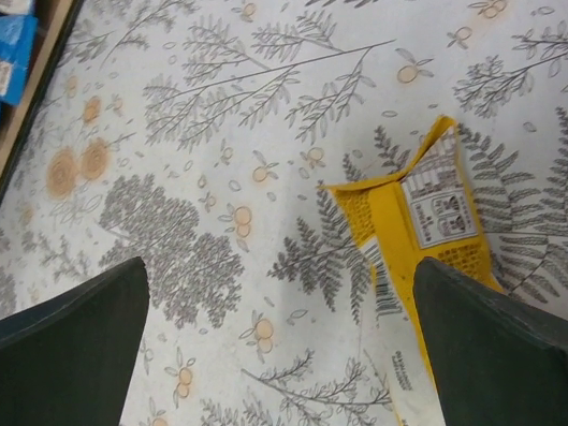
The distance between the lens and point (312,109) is 23.2 centimetres.
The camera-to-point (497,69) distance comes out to 18.6 centimetres.
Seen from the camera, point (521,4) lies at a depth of 18.4 centimetres.
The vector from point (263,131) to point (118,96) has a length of 13.1 centimetres.
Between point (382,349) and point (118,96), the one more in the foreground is point (382,349).
